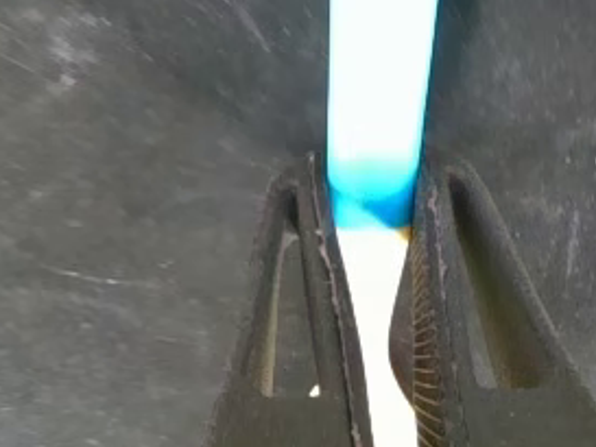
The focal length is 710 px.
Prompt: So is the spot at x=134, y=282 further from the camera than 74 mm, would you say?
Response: Yes.

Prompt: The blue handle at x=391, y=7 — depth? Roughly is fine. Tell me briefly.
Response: About 99 mm.

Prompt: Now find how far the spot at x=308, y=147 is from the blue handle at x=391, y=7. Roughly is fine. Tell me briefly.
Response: approx 36 mm

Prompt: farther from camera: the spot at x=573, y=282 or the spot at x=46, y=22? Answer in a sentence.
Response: That's the spot at x=573, y=282.

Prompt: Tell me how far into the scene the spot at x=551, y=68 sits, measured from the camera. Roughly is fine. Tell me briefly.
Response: Around 120 mm.

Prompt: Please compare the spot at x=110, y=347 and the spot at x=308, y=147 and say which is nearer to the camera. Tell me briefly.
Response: Going with the spot at x=308, y=147.

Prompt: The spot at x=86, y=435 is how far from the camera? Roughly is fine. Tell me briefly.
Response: Depth: 175 mm.

